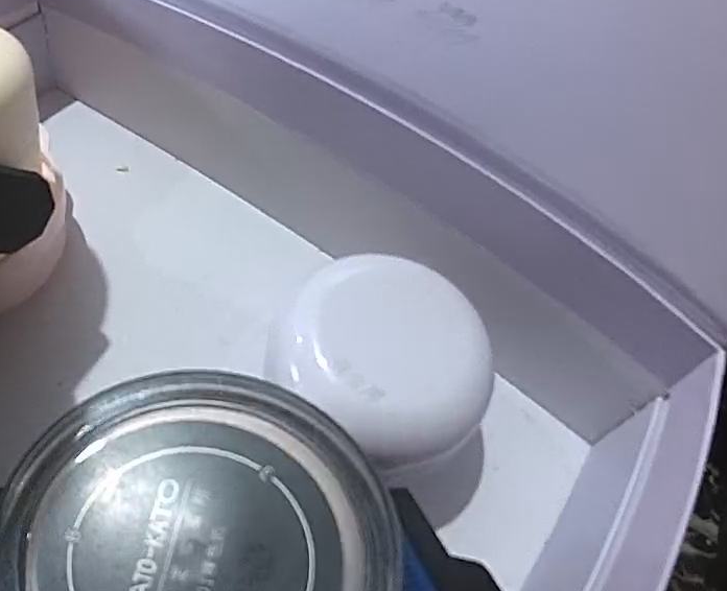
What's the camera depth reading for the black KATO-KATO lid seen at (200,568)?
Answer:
87 mm
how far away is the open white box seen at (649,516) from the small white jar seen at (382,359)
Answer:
64 mm
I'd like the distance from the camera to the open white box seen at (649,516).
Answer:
114 mm
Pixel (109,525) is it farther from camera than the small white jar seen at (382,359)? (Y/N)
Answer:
N
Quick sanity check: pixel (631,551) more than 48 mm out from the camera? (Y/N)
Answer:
Y
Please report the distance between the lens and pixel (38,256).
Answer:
143 mm
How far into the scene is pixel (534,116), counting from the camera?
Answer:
132 mm
